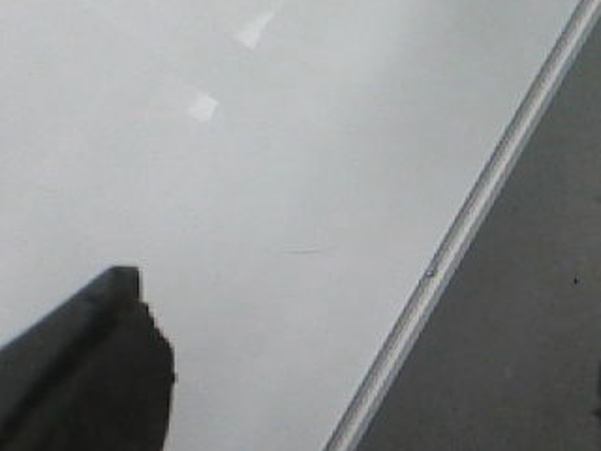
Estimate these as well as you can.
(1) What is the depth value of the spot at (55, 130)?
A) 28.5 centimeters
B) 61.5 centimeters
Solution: A
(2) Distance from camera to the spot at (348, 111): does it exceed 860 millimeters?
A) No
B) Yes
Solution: A
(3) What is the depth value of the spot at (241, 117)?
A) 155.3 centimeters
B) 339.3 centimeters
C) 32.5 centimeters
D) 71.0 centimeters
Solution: C
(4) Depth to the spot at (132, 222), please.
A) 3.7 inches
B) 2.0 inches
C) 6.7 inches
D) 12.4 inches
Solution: D
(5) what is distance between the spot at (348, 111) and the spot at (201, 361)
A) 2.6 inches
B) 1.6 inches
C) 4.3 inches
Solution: C
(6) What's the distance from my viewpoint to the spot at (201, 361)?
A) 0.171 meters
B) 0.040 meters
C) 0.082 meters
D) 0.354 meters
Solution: D
